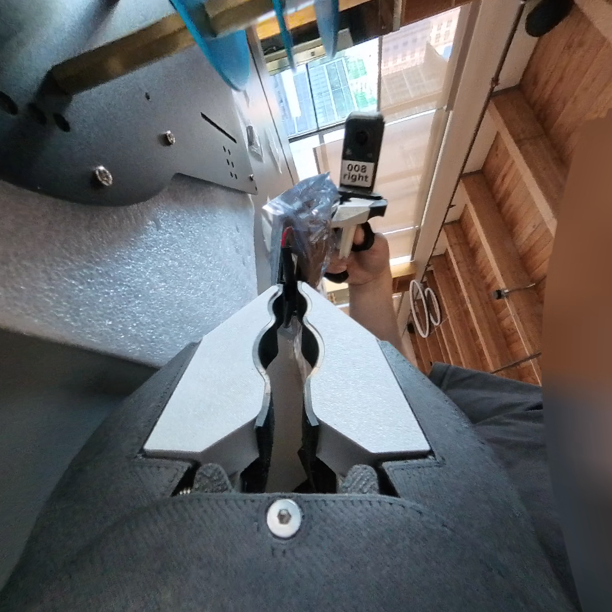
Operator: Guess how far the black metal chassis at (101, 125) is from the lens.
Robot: about 8.6 centimeters
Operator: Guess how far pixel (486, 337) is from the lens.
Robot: about 485.8 centimeters
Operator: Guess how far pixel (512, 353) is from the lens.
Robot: about 464.2 centimeters
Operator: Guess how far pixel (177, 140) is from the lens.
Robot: about 13.2 centimeters
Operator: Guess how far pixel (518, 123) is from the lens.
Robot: about 335.2 centimeters
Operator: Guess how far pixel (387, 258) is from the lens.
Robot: about 39.0 centimeters
